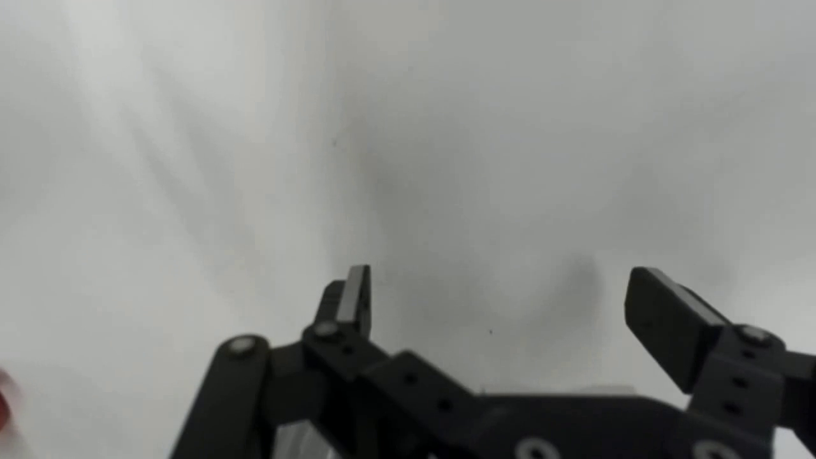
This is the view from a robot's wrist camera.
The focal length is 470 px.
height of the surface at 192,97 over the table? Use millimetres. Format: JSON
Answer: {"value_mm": 0}
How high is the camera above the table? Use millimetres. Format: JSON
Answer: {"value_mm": 163}
